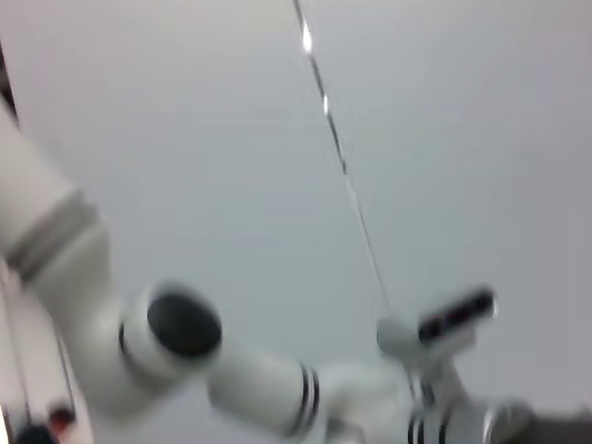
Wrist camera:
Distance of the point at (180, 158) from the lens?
approx. 85 cm
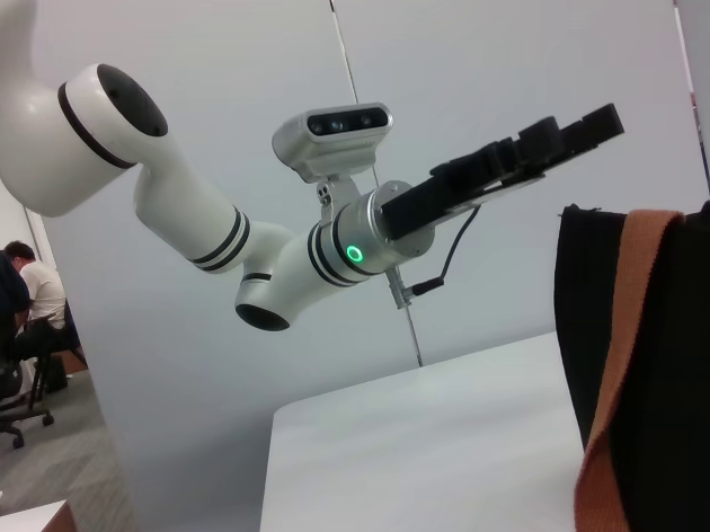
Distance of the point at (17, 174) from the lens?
approx. 44 cm
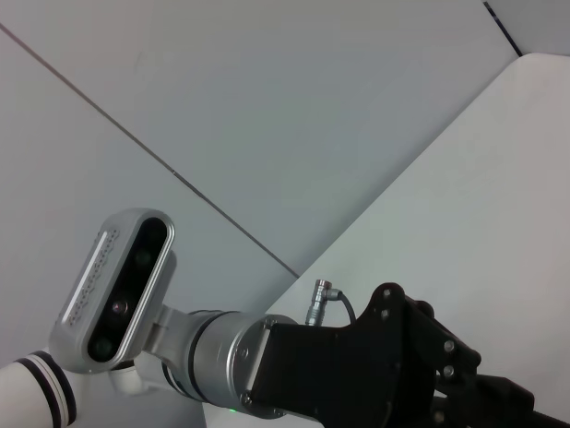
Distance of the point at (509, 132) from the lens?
approx. 62 cm
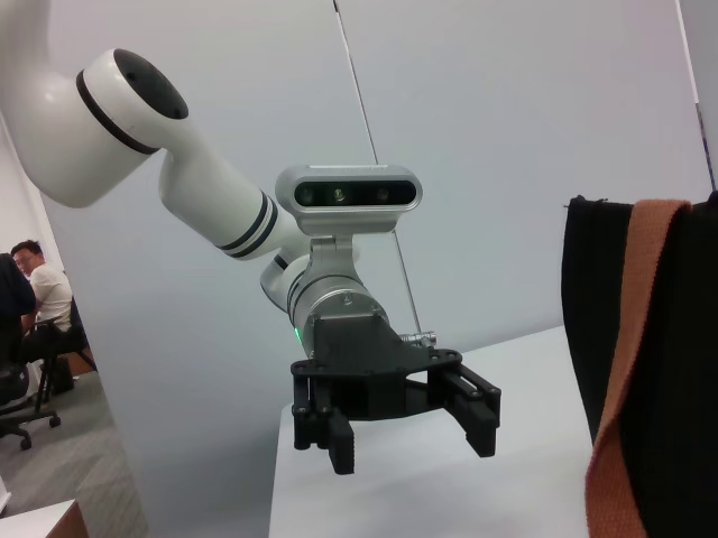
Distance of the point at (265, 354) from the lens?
approx. 82 cm
